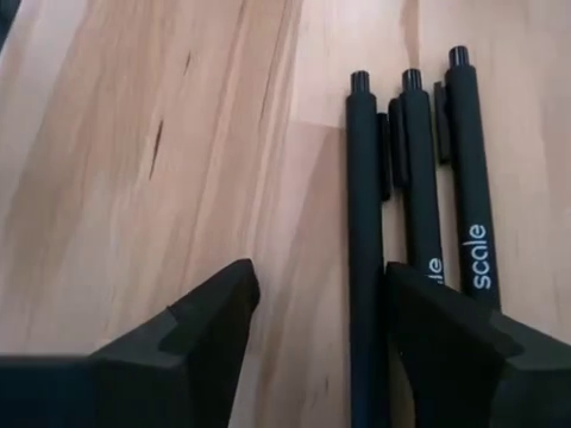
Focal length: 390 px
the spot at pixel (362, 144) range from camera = 0.106m.
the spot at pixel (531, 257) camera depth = 0.105m.
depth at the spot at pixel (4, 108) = 0.105m.
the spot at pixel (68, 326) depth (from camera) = 0.094m.
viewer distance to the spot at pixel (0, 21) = 0.115m.
